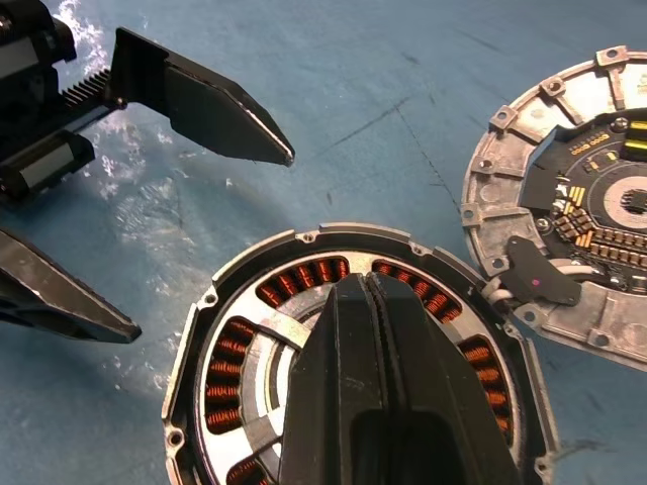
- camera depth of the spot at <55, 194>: 6.5 in
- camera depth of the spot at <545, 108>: 5.0 in
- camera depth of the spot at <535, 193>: 4.8 in
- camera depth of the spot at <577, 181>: 4.7 in
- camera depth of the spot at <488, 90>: 9.6 in
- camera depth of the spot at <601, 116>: 4.7 in
